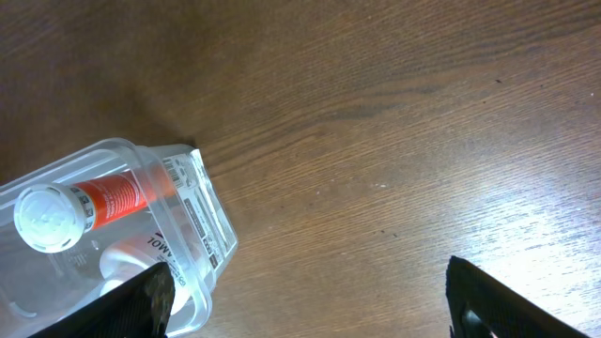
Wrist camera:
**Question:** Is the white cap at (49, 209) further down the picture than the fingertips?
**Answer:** No.

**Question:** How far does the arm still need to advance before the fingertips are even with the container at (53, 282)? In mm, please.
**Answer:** 173 millimetres forward.

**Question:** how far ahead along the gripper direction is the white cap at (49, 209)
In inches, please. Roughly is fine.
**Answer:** About 2 inches along the axis.

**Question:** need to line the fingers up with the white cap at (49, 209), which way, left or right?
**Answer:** Left, no doubt.

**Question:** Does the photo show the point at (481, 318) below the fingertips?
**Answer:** Yes.

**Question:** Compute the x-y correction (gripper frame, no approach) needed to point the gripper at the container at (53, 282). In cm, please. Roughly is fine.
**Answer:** Aligning the claw with the container at (53, 282) in the gripper's frame takes 27 centimetres to the left and 18 centimetres down.

